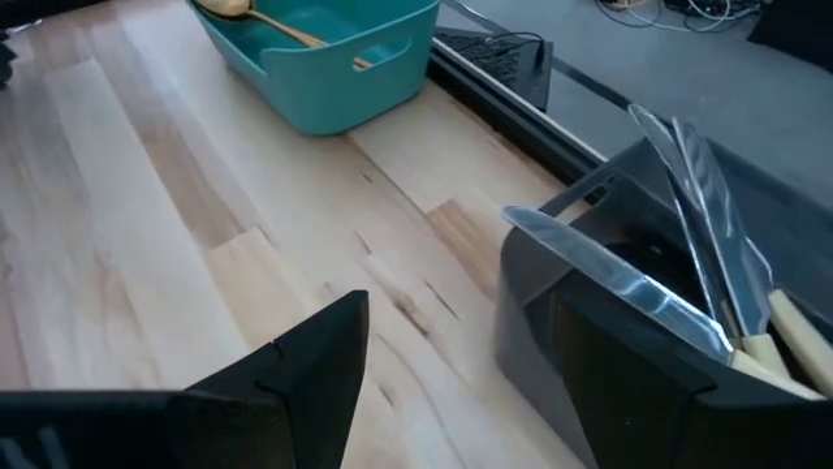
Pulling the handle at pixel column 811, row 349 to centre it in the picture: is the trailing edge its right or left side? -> Right
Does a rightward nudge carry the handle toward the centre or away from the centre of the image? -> Away from the centre
